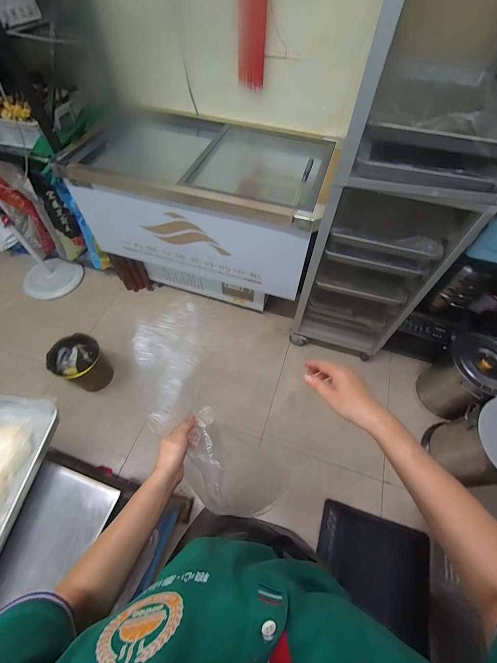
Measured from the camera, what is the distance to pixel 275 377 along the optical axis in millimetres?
1583

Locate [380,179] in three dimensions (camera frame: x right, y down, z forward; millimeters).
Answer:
(387, -446, 823)

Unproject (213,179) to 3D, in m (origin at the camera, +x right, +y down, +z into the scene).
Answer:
(-0.193, -0.837, 1.544)

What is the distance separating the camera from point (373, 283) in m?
1.191

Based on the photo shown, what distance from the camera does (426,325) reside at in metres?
1.532

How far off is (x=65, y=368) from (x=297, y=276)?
4.015ft

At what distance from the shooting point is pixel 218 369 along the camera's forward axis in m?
1.502

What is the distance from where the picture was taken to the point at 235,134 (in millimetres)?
1427

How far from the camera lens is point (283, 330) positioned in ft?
5.759

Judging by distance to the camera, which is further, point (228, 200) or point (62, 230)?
point (62, 230)

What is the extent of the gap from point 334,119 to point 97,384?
1.777m

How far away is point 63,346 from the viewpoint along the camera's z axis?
1.414 meters

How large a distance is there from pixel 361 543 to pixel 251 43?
2158mm

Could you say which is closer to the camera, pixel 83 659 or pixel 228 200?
pixel 83 659

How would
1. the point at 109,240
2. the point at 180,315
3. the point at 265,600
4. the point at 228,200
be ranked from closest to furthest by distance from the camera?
the point at 265,600 < the point at 180,315 < the point at 228,200 < the point at 109,240

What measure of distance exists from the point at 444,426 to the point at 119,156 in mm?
2073

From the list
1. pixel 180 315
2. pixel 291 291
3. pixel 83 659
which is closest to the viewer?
pixel 83 659

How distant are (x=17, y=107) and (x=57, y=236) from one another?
724mm

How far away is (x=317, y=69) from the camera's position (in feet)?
3.941

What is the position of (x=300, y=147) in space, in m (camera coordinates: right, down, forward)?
(0.265, -0.933, 1.426)

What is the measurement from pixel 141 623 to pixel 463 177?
3.513 ft

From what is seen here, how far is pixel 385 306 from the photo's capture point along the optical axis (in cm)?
125.4

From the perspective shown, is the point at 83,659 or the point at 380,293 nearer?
the point at 83,659
